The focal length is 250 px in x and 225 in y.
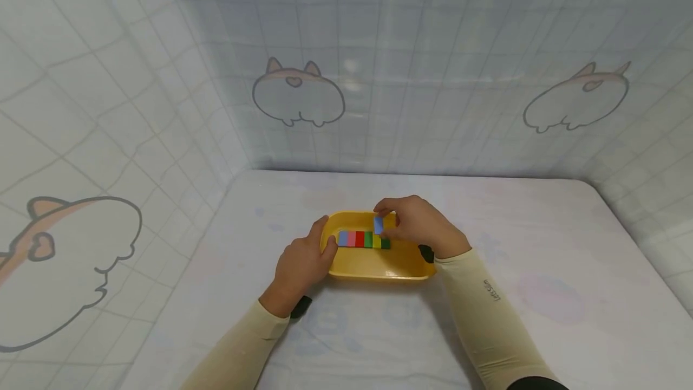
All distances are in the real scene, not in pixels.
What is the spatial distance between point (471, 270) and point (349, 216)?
0.29 metres

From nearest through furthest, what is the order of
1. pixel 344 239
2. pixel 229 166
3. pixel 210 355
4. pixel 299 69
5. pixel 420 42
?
pixel 210 355 < pixel 420 42 < pixel 299 69 < pixel 344 239 < pixel 229 166

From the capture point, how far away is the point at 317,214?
0.67 metres

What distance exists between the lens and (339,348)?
1.433 ft

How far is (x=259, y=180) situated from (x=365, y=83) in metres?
0.43

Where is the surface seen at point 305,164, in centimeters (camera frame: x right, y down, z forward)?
(-14.5, -9.9, 72.8)

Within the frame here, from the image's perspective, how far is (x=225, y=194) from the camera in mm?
683

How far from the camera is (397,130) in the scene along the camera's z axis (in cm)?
61.0

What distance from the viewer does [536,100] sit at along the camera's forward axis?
1.768 ft

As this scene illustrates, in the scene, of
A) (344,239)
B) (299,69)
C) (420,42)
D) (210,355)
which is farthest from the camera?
(344,239)

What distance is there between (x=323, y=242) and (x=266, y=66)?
40.5 cm

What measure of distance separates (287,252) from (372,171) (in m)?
0.37

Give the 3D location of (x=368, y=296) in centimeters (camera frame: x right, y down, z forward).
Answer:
(2.5, 22.5, 50.3)

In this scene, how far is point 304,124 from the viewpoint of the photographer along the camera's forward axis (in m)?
0.62

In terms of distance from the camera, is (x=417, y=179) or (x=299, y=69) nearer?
(x=299, y=69)

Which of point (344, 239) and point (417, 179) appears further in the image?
point (417, 179)

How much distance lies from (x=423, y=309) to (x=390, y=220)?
7.88 inches

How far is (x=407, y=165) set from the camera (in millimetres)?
704

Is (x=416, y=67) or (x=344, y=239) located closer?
(x=416, y=67)

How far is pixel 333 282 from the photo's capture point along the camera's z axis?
1.697 feet

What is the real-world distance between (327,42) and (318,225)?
381mm

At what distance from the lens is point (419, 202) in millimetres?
469

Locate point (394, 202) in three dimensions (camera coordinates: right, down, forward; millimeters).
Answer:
(74, 15, 483)
